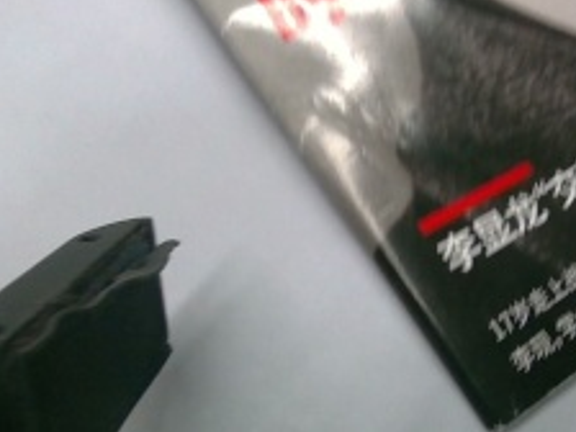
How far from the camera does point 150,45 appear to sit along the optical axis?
14.5 centimetres

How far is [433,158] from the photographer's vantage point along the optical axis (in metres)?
0.125

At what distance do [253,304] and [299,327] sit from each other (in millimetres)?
10

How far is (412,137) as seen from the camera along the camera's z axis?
0.127 metres

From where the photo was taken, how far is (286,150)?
12.9 centimetres

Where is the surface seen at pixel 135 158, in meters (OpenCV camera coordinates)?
(-0.033, -0.012, 0.130)

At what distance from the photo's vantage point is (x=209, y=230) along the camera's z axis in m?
0.121

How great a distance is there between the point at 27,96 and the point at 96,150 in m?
0.022

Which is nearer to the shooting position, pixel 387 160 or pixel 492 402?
pixel 492 402

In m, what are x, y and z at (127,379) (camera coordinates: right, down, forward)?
(-0.023, 0.024, 0.084)

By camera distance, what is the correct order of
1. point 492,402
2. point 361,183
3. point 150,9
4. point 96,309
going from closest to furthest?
1. point 96,309
2. point 492,402
3. point 361,183
4. point 150,9

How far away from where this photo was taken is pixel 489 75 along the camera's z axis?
133 mm

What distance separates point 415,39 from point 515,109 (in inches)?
1.19

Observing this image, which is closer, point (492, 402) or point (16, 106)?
point (492, 402)

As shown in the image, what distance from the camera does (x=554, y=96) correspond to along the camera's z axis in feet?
0.428

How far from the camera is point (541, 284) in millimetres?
111

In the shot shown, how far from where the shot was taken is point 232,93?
0.137m

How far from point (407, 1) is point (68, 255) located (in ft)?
0.342

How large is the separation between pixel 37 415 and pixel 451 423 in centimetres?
7.0

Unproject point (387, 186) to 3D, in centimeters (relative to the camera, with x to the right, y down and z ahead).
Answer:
(2.2, -0.6, 12.2)

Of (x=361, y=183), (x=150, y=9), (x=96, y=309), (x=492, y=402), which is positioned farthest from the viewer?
(x=150, y=9)

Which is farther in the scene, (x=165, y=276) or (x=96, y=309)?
(x=165, y=276)
